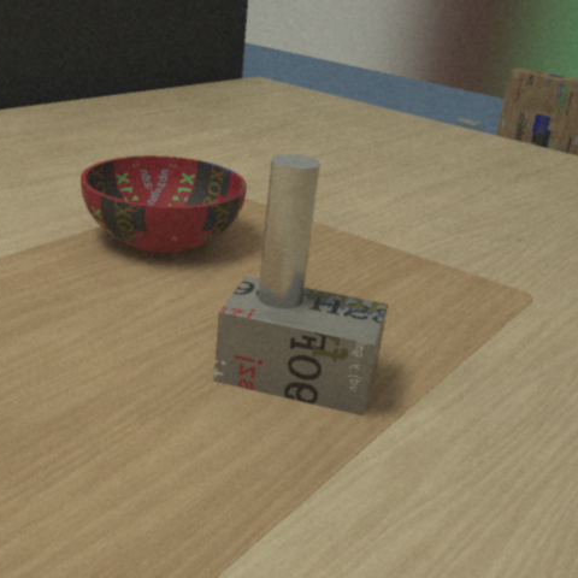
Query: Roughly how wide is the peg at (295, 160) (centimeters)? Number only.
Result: 1.9
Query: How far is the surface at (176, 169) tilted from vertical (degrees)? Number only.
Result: 8
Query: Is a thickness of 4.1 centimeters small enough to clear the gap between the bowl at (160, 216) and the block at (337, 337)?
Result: Yes
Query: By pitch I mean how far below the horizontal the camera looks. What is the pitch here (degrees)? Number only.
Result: 25
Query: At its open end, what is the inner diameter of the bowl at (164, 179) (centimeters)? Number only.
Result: 9.0
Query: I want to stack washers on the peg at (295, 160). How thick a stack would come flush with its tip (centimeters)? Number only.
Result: 6.1
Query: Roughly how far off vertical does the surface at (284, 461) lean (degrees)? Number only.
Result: 90
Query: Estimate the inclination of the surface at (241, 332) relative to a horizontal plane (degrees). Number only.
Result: 90
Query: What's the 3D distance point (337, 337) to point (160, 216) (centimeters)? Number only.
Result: 14.4
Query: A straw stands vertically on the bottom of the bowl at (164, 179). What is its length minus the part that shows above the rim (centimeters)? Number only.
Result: 3.4
